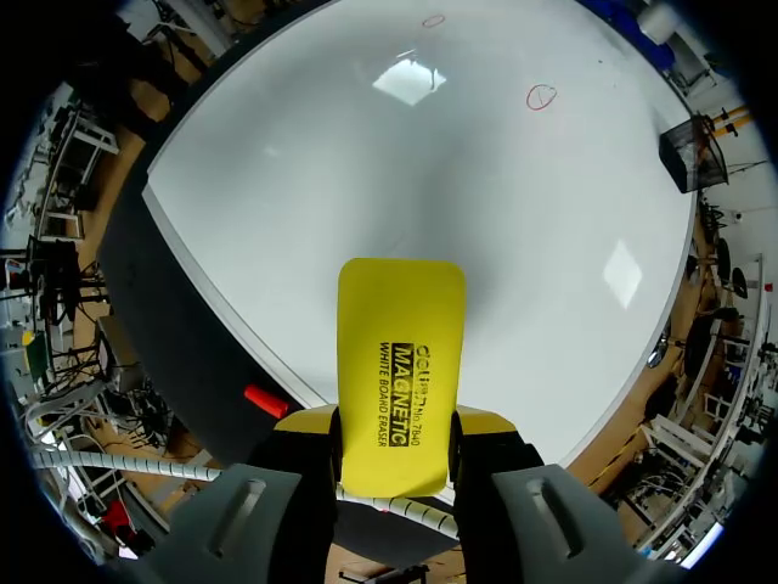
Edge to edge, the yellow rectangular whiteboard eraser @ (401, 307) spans 0.043 m.
